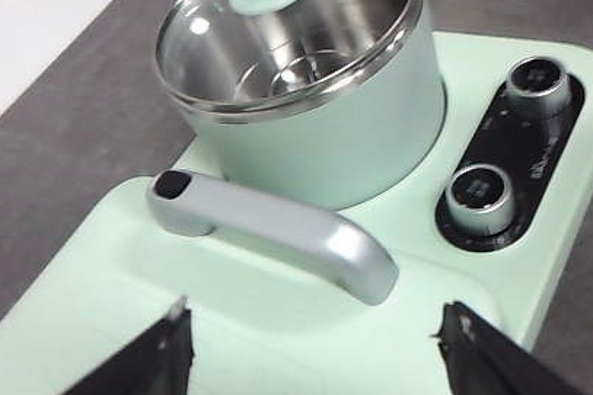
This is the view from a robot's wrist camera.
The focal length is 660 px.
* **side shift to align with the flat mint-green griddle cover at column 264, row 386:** Left 1.0 inches.
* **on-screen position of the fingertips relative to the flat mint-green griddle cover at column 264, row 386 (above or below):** Above.
